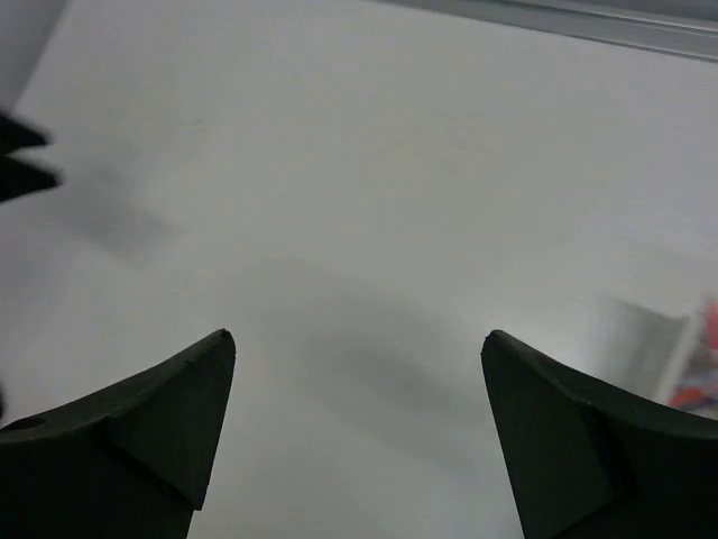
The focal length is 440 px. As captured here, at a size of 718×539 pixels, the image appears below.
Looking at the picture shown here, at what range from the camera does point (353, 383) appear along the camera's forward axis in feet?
1.495

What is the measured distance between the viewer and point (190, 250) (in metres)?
0.542

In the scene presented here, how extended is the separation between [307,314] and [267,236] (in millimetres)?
108

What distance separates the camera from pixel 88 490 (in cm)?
6.8

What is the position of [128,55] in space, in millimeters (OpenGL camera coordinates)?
(-348, 319, -635)

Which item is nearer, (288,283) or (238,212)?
(288,283)

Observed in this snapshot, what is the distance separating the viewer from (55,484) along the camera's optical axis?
61mm

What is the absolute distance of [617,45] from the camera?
0.447 metres

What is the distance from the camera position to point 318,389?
0.465m

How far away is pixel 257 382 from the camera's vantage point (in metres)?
0.485

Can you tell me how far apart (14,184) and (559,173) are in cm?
49.3

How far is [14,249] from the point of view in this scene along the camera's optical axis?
0.625 m

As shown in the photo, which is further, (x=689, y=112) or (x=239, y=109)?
(x=239, y=109)

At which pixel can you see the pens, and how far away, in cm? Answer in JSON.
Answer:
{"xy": [698, 376], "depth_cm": 37.1}

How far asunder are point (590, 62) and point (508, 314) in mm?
275

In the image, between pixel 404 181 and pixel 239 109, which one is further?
pixel 239 109

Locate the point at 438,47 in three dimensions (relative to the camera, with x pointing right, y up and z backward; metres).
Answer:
(0.081, 0.260, -0.501)

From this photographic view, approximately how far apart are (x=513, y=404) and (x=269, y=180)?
0.462m
